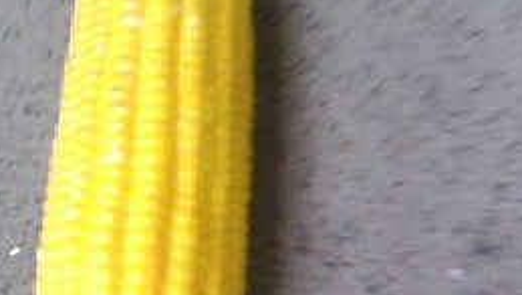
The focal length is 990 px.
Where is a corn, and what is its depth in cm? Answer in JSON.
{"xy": [140, 281], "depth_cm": 22.5}
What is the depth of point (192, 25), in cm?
25.4
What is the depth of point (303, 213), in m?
0.272
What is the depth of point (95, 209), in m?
0.232
